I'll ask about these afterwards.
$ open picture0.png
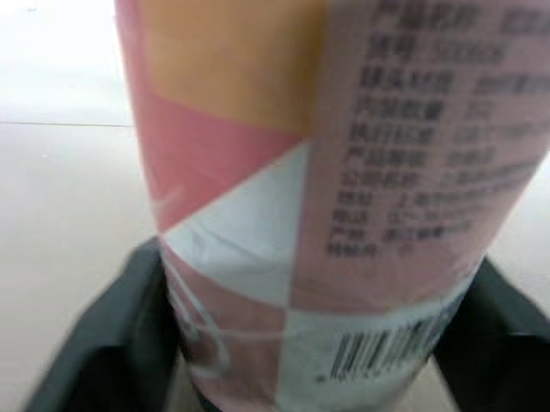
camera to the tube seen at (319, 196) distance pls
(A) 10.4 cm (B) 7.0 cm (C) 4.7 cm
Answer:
C
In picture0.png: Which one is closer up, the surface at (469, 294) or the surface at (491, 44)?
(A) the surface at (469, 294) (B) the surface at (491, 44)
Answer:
B
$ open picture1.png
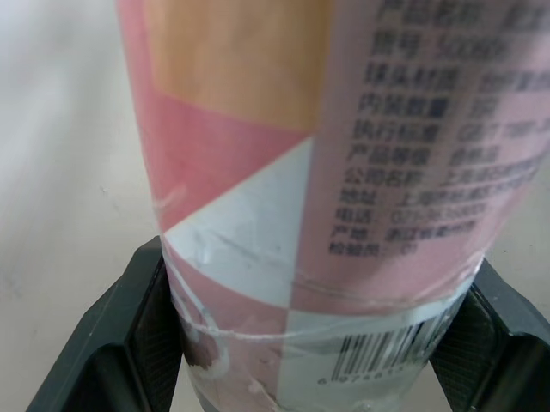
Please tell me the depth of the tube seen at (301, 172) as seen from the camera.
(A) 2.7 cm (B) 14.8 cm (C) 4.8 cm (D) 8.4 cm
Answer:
C
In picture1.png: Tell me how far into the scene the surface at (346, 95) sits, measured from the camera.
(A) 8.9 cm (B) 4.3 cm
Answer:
B
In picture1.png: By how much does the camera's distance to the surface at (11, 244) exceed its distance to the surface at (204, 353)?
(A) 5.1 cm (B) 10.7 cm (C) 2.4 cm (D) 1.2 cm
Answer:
A
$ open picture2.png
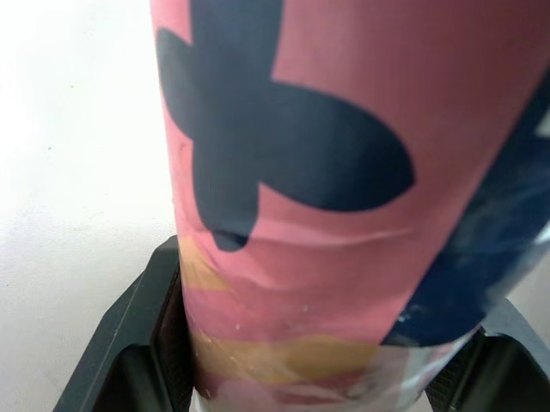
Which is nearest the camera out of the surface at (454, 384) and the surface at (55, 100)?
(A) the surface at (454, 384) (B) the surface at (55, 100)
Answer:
A
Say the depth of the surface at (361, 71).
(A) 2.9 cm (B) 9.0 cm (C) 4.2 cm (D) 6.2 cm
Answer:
C
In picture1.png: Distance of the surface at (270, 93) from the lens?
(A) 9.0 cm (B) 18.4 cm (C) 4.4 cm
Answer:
C
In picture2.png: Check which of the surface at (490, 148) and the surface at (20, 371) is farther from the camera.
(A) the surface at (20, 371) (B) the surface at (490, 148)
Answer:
A
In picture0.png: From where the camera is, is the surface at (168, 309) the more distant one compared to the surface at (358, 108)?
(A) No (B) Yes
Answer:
B
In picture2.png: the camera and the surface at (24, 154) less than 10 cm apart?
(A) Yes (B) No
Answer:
B
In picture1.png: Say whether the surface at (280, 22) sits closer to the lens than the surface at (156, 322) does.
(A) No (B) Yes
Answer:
B
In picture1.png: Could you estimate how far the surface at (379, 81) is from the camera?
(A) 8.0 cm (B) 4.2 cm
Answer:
B
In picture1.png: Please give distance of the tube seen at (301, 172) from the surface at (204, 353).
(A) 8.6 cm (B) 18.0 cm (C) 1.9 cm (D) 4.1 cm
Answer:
D
